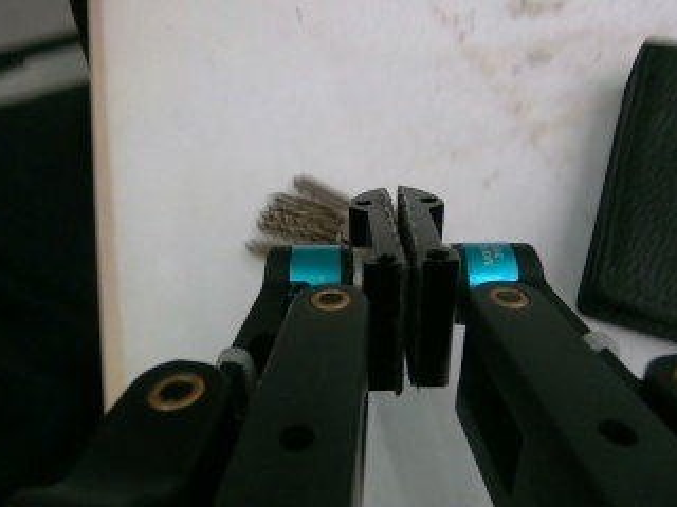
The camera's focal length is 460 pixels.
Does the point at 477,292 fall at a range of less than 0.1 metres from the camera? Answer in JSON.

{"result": true}

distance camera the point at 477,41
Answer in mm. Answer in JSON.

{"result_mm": 176}

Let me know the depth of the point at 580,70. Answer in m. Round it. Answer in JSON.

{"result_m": 0.16}

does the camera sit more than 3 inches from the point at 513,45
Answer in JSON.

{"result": true}

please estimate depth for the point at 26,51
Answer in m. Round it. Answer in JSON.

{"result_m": 1.27}

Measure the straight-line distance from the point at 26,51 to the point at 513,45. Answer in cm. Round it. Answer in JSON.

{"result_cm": 151}

